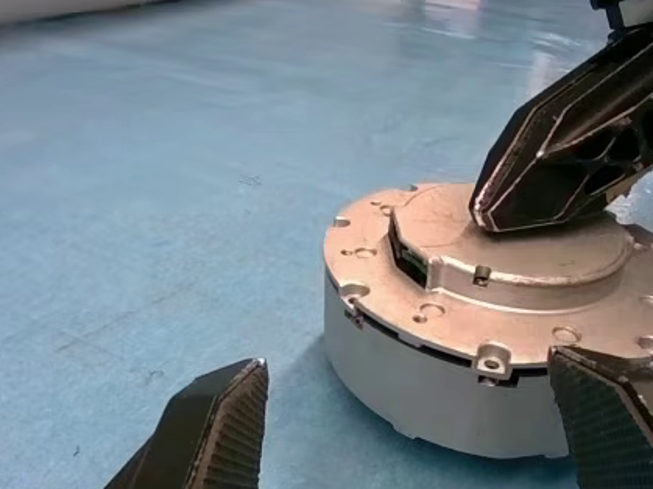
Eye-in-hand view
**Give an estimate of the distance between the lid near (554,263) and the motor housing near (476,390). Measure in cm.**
Around 3.4 centimetres

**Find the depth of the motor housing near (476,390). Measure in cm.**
Around 12.3 centimetres

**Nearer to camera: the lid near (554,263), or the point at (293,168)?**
The lid near (554,263)

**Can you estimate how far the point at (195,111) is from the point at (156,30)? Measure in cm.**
Around 23.1 centimetres

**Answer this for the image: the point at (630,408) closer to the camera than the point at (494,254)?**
Yes

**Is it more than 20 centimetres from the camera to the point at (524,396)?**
No

